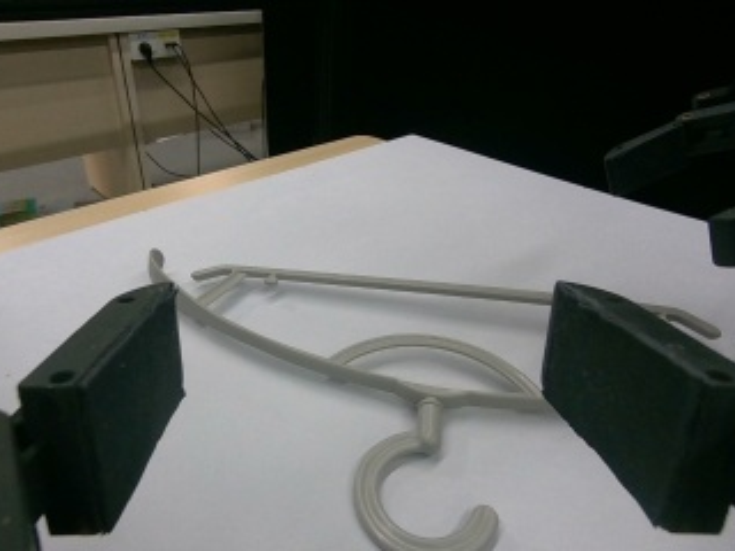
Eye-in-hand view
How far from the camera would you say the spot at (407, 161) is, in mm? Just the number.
611
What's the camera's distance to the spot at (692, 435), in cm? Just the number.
7.0
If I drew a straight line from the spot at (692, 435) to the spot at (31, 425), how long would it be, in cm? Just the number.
8.9
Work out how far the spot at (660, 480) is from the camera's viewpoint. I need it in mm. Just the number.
75
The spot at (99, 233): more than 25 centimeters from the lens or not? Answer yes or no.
Yes.
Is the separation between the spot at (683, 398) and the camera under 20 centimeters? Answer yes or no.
Yes.
